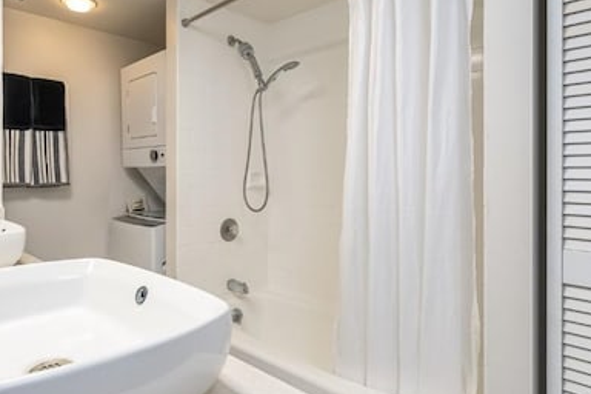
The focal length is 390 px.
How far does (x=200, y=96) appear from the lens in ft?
7.13

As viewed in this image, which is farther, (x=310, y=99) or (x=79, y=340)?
(x=310, y=99)

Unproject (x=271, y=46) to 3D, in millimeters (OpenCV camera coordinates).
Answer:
(-177, -1012, 2562)

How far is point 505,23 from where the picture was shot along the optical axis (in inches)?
41.6

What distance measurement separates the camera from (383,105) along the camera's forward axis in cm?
147

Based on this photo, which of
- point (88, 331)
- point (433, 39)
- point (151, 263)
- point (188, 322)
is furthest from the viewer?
point (151, 263)

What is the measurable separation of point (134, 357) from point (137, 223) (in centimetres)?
220

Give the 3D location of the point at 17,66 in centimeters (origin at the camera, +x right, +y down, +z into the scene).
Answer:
(-172, -80, 210)

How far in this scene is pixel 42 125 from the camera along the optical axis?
2.10 m

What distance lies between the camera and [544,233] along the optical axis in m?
1.07

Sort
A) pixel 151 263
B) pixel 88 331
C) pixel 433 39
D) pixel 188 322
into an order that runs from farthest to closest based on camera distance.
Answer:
pixel 151 263, pixel 433 39, pixel 88 331, pixel 188 322

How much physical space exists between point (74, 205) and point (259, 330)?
1459 millimetres

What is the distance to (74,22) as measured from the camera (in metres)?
2.31

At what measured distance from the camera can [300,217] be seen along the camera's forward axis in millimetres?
2541

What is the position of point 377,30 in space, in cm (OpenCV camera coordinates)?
(29, -62, 147)

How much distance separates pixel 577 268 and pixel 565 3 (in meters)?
0.61

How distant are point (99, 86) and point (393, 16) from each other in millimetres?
2017

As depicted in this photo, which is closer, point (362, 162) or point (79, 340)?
point (79, 340)

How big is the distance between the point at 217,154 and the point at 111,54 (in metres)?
1.18

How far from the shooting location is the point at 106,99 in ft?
8.35

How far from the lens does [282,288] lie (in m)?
2.59

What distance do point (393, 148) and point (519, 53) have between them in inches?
19.6

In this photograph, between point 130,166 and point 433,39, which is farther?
point 130,166
